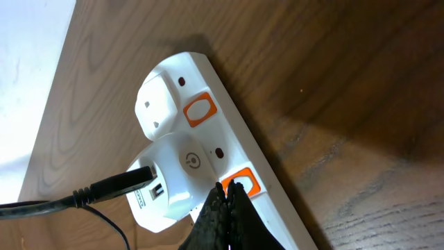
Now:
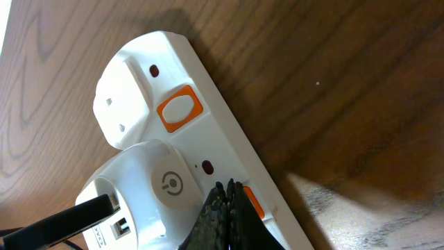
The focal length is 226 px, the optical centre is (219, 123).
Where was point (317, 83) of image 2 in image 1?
[301, 90]
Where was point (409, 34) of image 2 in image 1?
[362, 55]
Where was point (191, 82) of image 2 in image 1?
[209, 90]
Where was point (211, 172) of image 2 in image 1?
[221, 156]
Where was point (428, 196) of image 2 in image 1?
[379, 173]
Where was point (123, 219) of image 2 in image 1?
[159, 184]
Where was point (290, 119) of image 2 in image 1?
[282, 117]
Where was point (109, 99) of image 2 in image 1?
[147, 102]
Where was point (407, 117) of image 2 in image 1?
[363, 115]
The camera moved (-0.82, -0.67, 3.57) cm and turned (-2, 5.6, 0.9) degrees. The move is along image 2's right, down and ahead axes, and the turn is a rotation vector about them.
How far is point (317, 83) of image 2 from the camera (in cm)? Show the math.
Same point in image 1: (301, 90)
Lens distortion: small
With the camera's turn undone = (301, 90) rotated by (2, -5.6, -0.9) degrees = (277, 82)
Disparity in x = 277 − 317 = -40 px
Pixels from centre = 277 − 219 = 58 px
Depth = (focal length × move right − pixels from centre × move ahead) ÷ disparity = (226 × (-0.82) − 58 × 3.57) ÷ (-40) = (-185.32 − 207.06) ÷ (-40) = -392.38 ÷ (-40) = 9.8 cm
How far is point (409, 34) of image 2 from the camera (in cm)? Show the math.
Same point in image 1: (362, 55)
Lens distortion: small
With the camera's turn undone = (362, 55) rotated by (2, -5.6, -0.9) degrees = (333, 48)
Disparity in x = 333 − 409 = -76 px
Pixels from centre = 333 − 219 = 114 px
Depth = (focal length × move right − pixels from centre × move ahead) ÷ disparity = (226 × (-0.82) − 114 × 3.57) ÷ (-76) = (-185.32 − 406.98) ÷ (-76) = -592.3 ÷ (-76) = 7.8 cm
